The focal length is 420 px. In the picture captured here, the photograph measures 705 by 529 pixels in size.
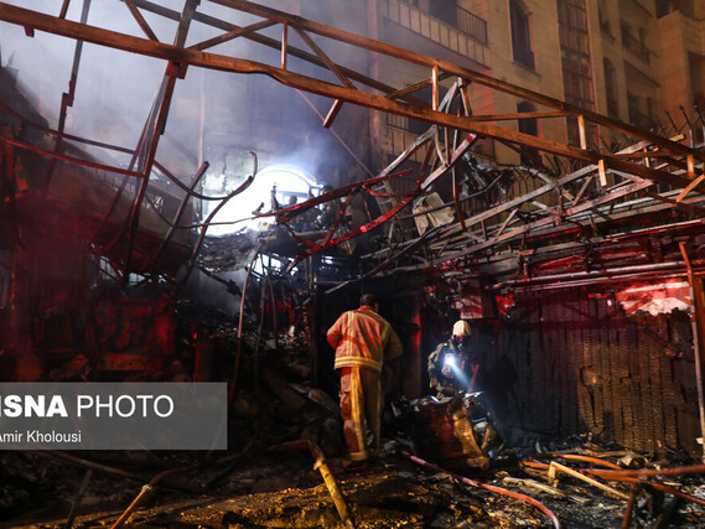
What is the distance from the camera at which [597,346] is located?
363 inches

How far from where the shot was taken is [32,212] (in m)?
6.65

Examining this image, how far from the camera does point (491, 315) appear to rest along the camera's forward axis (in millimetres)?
10618

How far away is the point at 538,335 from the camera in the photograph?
404 inches

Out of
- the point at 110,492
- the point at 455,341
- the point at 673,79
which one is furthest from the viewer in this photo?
the point at 673,79

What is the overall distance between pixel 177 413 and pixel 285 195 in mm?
10098

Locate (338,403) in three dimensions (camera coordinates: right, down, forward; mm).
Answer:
(-315, 3185, 9707)

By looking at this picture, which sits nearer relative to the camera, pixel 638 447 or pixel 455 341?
pixel 638 447

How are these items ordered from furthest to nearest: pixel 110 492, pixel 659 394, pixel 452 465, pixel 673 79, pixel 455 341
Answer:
pixel 673 79
pixel 455 341
pixel 659 394
pixel 452 465
pixel 110 492

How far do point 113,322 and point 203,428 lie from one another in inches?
103

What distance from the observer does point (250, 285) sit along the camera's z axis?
12.2m

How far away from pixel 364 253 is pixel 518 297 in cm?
455

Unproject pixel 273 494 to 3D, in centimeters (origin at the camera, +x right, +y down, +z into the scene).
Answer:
(-95, 277, 507)

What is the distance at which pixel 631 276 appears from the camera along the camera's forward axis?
27.8ft

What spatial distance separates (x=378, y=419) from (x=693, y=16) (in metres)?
32.1

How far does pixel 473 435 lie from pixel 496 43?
18426 millimetres

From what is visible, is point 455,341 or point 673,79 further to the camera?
point 673,79

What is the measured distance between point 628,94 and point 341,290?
23097mm

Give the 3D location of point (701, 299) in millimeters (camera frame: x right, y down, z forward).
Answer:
(6320, 628, 7742)

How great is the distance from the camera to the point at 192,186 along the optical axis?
5951mm

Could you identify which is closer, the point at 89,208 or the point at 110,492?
the point at 110,492

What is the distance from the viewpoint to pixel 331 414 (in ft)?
27.2

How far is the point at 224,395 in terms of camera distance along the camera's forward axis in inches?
318
